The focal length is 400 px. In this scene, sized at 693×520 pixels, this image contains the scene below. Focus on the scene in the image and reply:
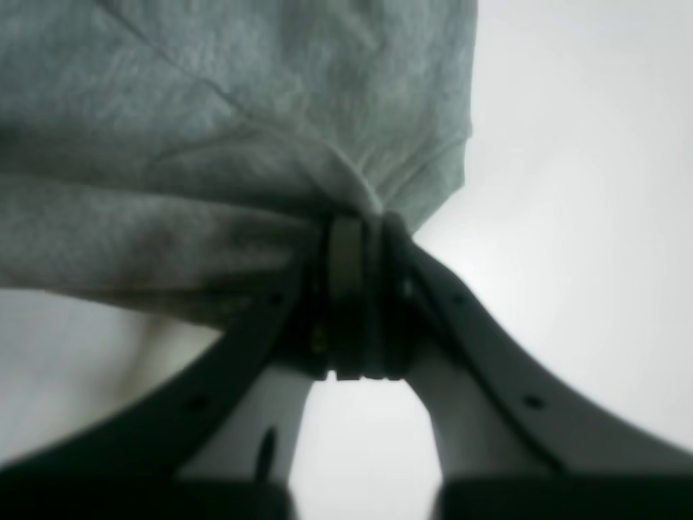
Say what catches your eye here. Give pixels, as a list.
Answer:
- T-shirt (339,174)

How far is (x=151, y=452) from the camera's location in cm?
5.0

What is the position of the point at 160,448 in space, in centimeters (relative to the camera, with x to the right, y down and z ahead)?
(-2.3, 2.3, 5.0)

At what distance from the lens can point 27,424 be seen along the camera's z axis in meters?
0.195

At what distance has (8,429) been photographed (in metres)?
0.194

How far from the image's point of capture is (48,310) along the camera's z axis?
18.8 centimetres

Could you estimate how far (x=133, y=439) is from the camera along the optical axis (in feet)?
0.170

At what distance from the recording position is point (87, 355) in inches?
7.63

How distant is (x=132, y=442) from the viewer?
0.051 meters

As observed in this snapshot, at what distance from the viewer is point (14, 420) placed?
19.4 centimetres
